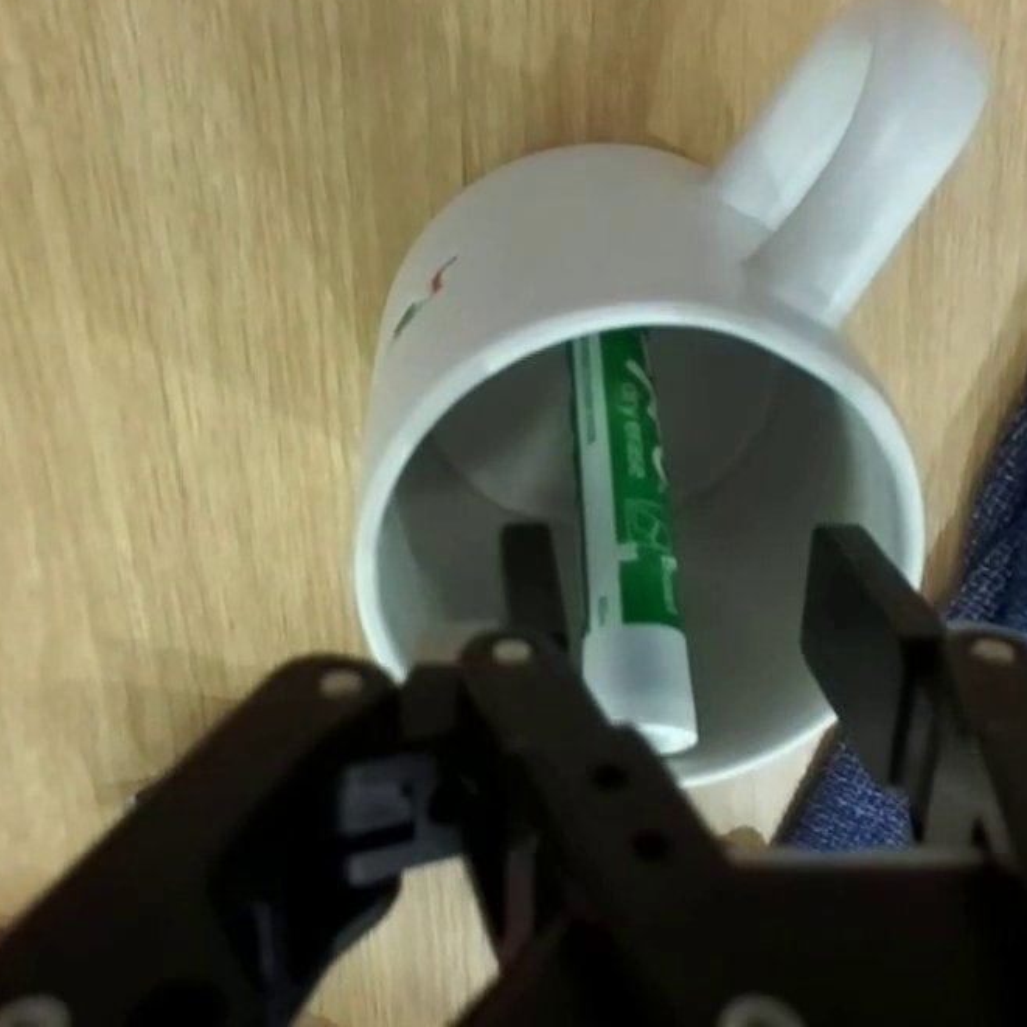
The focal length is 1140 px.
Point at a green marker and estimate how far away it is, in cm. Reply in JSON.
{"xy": [630, 648], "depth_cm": 16.5}
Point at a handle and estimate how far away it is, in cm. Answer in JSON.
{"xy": [838, 162], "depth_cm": 16.7}
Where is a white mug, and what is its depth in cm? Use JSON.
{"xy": [603, 236], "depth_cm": 17.8}
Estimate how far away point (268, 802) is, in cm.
10.0
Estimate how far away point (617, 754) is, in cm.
10.0
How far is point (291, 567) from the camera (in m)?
0.28
